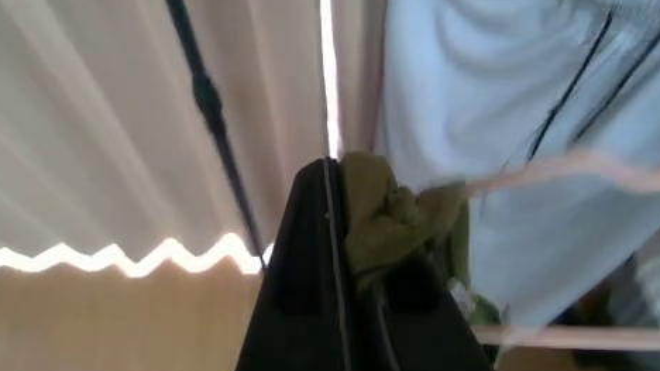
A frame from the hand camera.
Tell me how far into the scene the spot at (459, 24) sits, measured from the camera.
Around 24.6 inches.

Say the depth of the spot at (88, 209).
Estimated at 46.3 inches.

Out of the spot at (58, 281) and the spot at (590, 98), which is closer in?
That's the spot at (590, 98).

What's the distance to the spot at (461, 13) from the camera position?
The depth is 24.0 inches.

